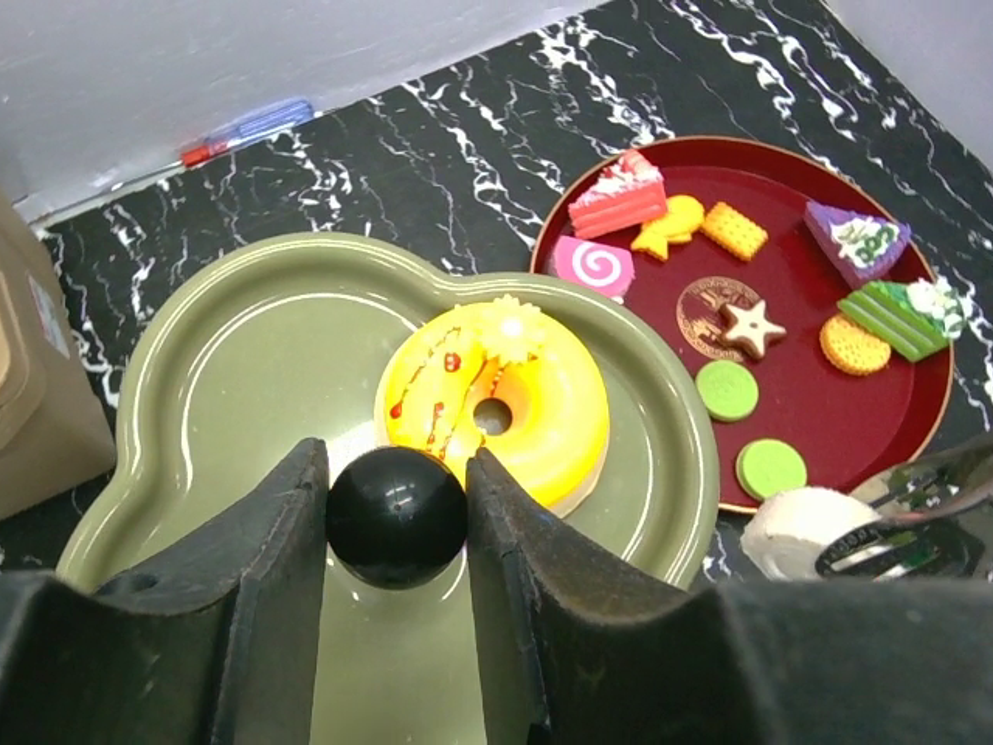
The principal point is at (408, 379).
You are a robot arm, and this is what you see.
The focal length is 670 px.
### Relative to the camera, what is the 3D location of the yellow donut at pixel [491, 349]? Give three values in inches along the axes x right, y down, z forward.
(0.9, -0.3, 7.3)

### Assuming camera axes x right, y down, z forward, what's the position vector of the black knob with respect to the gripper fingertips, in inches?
(0.0, 0.3, -0.9)

